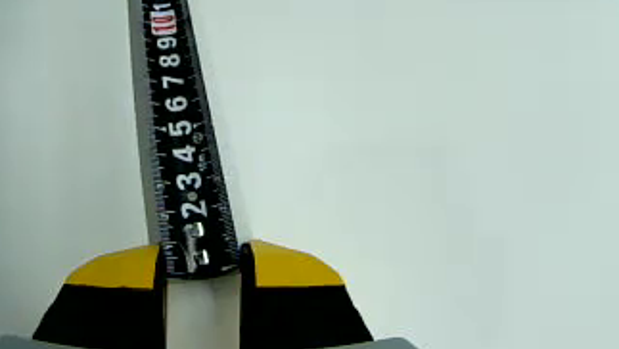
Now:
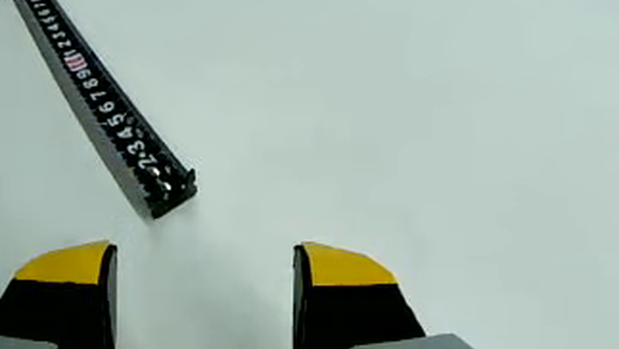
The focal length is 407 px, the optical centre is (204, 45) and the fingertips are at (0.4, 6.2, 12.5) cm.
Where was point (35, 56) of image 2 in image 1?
out of view
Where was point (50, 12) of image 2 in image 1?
out of view
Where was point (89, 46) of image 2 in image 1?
[187, 7]
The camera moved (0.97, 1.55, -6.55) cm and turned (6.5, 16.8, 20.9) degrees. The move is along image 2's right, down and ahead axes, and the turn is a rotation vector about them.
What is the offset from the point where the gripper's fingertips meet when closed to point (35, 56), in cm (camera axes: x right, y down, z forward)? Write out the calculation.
Match in image 1: out of view, so can't triangulate
Depth by eye ~ 24.5 cm
Right of the camera ~ -10.8 cm
Down from the camera ~ 0.7 cm
From the fingertips = (right, down, depth) - fingertips = (-10.8, 0.7, 24.5) - (0.4, 6.2, 12.5) = (-11.2, -5.5, 12.0) cm
Between the fingers? no
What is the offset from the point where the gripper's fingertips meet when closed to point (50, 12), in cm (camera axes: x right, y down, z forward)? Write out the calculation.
Match in image 1: out of view, so can't triangulate
Depth by eye ~ 25.8 cm
Right of the camera ~ -10.3 cm
Down from the camera ~ -2.2 cm
From the fingertips = (right, down, depth) - fingertips = (-10.3, -2.2, 25.8) - (0.4, 6.2, 12.5) = (-10.7, -8.4, 13.3) cm
Between the fingers? no
